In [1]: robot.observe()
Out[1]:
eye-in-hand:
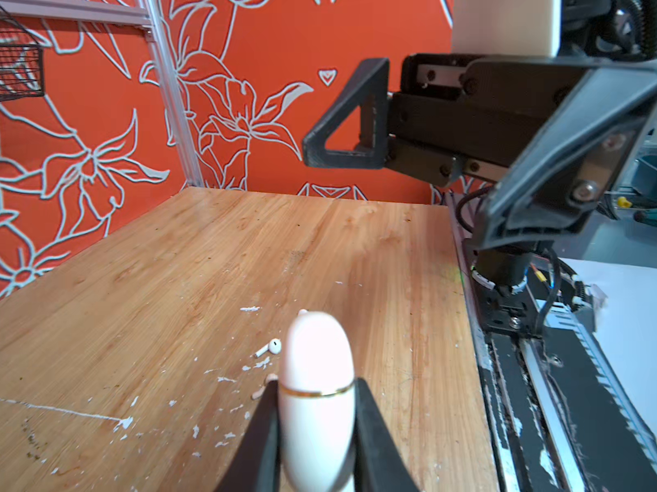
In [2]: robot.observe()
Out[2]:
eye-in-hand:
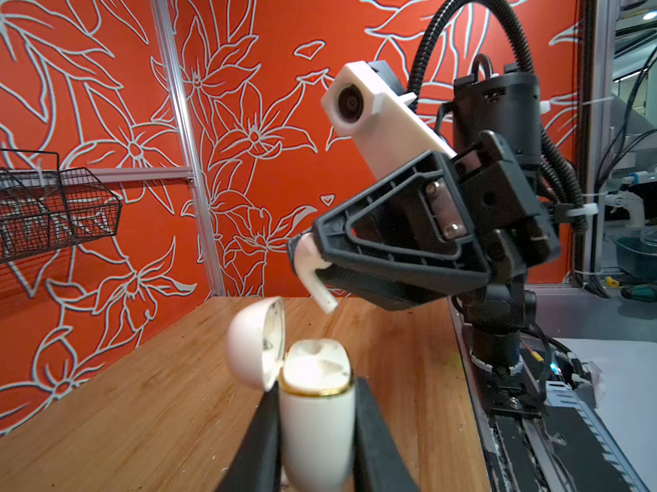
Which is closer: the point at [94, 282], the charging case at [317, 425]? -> charging case at [317, 425]
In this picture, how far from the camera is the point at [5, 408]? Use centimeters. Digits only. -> 46.1
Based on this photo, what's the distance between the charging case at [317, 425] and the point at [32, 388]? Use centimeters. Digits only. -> 72.7
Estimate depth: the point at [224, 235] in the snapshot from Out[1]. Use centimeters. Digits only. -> 56.8
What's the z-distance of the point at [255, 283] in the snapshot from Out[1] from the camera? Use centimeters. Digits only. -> 44.3
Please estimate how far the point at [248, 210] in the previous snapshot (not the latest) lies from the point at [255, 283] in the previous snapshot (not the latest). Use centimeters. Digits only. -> 26.8
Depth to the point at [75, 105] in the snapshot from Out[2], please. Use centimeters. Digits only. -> 56.6
